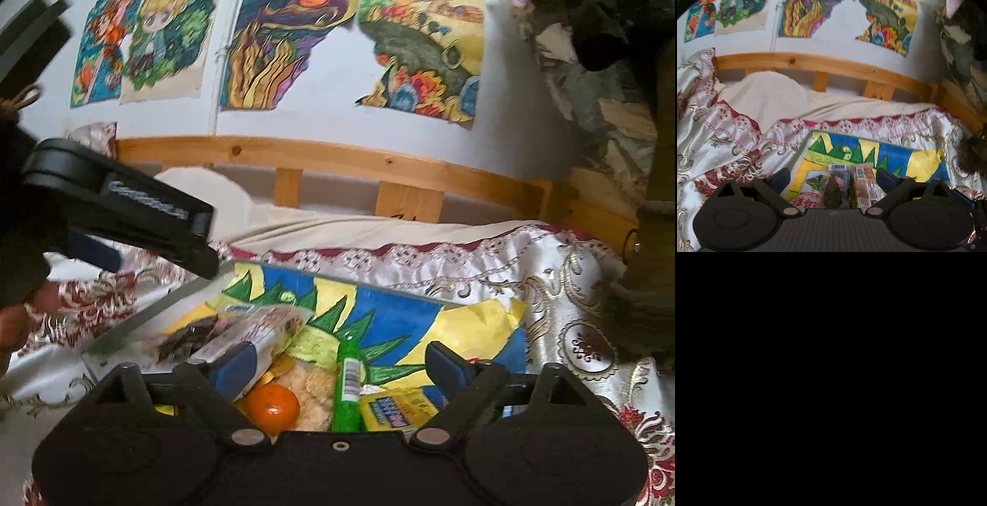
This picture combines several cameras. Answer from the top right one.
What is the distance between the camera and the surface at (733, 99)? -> Roughly 31.8 cm from the viewpoint.
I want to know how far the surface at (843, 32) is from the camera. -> I'd estimate 42.7 cm.
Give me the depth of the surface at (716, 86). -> I'd say 33.0 cm.
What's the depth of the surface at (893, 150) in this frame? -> It's 33.9 cm away.
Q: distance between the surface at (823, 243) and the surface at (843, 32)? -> I get 56.5 cm.
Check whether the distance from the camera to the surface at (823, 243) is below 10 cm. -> yes
